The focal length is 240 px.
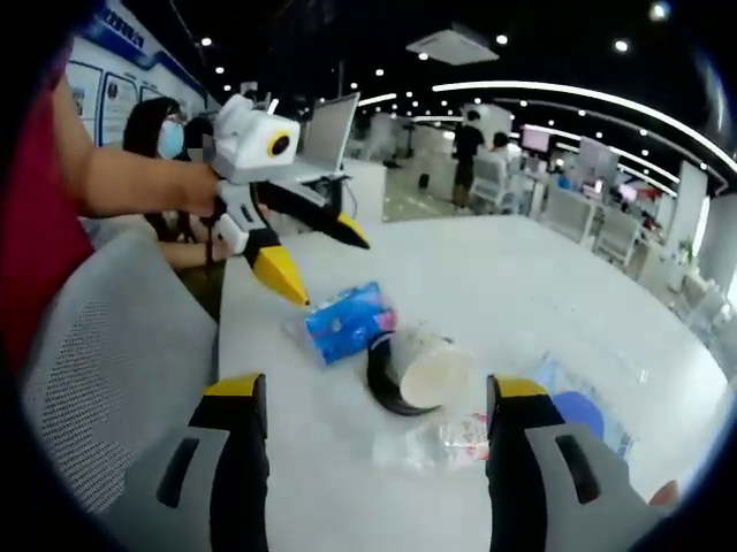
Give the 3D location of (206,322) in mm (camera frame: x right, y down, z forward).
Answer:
(-243, 74, 291)

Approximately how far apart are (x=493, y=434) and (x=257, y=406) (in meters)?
0.09

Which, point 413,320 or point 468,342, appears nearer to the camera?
point 468,342

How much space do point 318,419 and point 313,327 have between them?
10.7 centimetres

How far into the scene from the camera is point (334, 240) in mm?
581

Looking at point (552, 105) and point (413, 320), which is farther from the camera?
point (552, 105)

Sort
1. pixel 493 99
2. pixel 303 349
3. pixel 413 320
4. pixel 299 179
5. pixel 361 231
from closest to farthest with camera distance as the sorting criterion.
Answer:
pixel 361 231, pixel 303 349, pixel 413 320, pixel 299 179, pixel 493 99

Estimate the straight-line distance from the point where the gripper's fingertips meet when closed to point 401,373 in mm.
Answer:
90

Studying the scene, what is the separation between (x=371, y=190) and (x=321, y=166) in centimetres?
140.0

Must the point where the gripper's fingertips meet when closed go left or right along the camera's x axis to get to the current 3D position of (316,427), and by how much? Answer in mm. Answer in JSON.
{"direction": "left", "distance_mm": 68}

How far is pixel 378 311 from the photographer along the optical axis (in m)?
0.34

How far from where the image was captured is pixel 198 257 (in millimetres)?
465

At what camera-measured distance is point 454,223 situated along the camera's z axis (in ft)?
2.52

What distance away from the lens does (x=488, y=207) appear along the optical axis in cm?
272.4

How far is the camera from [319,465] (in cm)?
16.7

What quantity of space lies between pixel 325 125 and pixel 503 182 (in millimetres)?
2476

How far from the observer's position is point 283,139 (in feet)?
0.61

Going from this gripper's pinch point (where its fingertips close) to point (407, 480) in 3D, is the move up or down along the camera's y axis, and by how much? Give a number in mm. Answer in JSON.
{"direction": "down", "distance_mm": 132}

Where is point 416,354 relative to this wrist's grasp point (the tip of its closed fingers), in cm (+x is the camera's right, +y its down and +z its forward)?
(2.6, 1.8, 7.8)

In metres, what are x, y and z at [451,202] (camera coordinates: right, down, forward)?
(1.174, -1.032, 3.445)

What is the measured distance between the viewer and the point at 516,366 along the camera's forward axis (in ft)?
0.90

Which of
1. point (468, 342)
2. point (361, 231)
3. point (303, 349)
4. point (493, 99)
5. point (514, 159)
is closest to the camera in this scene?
point (361, 231)

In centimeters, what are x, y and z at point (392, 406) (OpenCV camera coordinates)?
(1.9, 14.0, 22.6)

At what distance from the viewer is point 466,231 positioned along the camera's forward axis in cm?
70.9

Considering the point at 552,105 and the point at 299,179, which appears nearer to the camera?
the point at 299,179

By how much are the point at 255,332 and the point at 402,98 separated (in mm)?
5658

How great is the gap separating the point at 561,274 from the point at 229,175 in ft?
2.36
